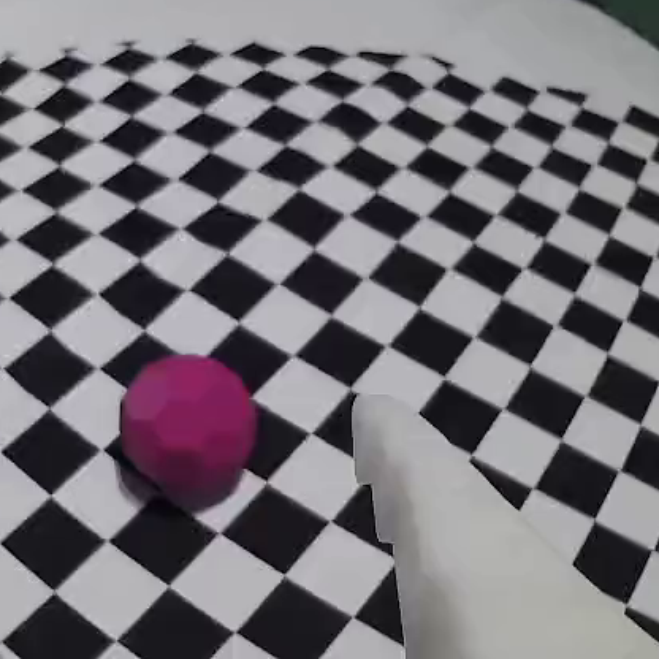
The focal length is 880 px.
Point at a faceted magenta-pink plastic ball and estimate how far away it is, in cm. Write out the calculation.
Location: (187, 406)
Edges: (188, 357), (188, 496)
Size in the image = 496 − 357 = 139 px
Real size ≈ 3.4 cm
Depth = focal length × real size / size in the image = 880 × 3.4 / 139 = 21.5 cm
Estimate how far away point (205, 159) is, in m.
0.317
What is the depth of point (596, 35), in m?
0.424
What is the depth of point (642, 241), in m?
0.301
